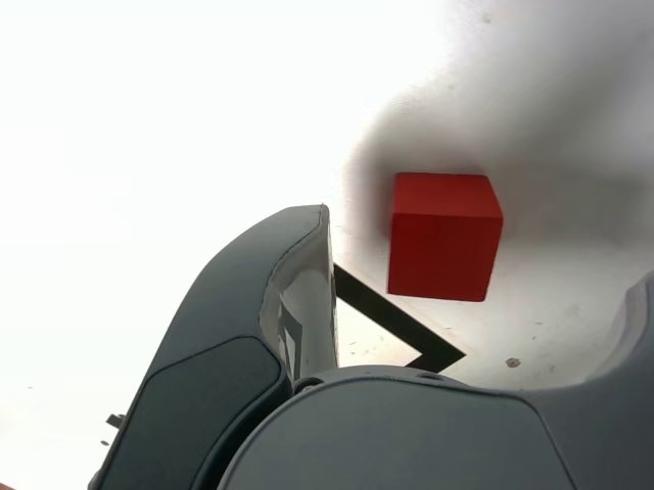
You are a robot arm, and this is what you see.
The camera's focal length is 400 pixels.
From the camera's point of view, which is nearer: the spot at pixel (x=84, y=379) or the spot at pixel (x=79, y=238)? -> spot at pixel (x=79, y=238)
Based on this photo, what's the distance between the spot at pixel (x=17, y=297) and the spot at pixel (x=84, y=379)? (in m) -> 0.088
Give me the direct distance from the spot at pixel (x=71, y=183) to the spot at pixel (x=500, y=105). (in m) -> 0.218
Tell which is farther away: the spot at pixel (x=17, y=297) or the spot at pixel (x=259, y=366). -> spot at pixel (x=17, y=297)
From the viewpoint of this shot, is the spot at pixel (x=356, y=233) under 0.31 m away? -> yes
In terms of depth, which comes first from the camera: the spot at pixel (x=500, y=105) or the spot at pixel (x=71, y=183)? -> spot at pixel (x=500, y=105)
